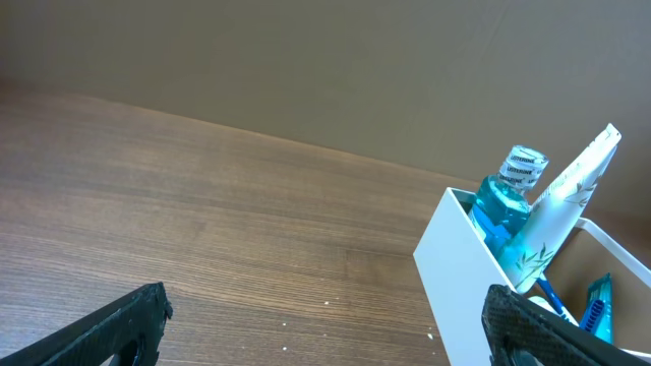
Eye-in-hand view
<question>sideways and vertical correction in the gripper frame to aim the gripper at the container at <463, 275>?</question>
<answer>Right by 127 mm / down by 137 mm</answer>
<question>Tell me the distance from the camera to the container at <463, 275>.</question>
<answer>303 mm</answer>
